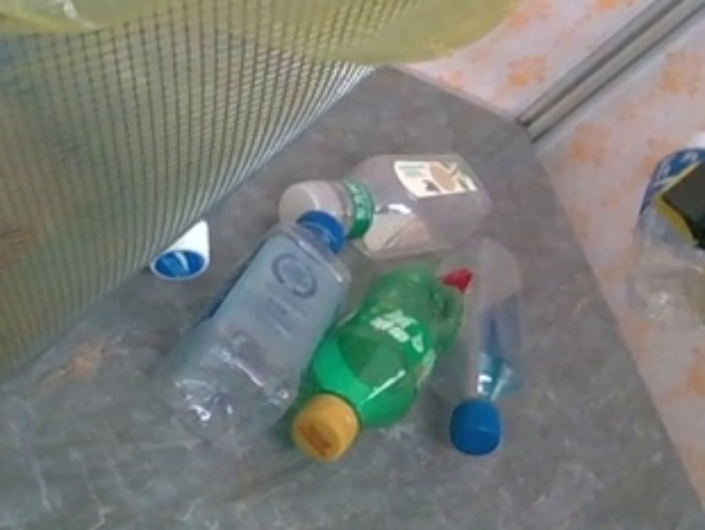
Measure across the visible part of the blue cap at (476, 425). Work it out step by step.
Actual size ≈ 3.4 cm
Endpoints: (476, 399), (476, 456)
Size in the image = 456 − 399 = 57 px
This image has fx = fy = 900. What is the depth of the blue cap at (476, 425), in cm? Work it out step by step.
Depth = focal length × actual size / size in the image = 900 × 3.4 / 57 = 53.7 cm
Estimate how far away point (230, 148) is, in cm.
26.6
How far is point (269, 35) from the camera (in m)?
0.214
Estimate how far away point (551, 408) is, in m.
0.677
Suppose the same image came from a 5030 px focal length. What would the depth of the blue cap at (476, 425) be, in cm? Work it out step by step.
Depth = focal length × actual size / size in the image = 5030 × 3.4 / 57 = 300.0 cm
